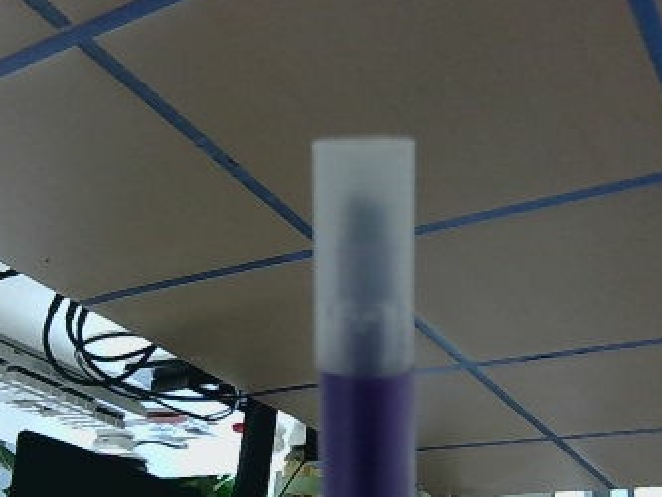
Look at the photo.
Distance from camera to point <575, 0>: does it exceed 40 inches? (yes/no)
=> No
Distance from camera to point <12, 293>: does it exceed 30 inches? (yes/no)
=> Yes
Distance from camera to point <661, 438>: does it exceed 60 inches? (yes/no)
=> No
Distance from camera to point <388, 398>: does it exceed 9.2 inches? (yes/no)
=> No
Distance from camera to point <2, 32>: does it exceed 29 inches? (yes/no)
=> No
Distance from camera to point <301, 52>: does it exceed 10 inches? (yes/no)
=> Yes
